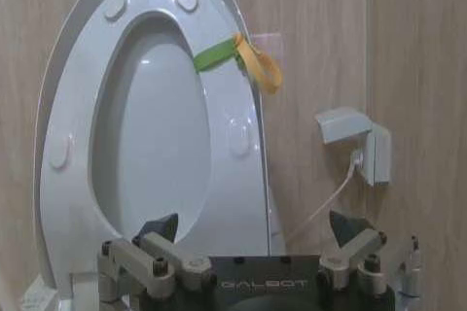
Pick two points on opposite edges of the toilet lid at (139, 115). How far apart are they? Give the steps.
True size ≈ 38.3 cm
Opposite edges: (37, 125), (259, 105)
Size in the image = √((259 − 37)² + (125 − 105)²) = 223 px
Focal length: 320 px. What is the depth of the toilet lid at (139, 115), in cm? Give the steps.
Depth = focal length × true size ÷ size in the image = 320 × 38.3 ÷ 223 = 55.0 cm
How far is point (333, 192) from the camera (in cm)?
87.3
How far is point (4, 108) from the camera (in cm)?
88.2
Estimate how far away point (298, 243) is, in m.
0.88
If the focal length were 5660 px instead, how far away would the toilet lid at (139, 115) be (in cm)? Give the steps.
Depth = focal length × true size ÷ size in the image = 5660 × 38.3 ÷ 223 = 972.1 cm
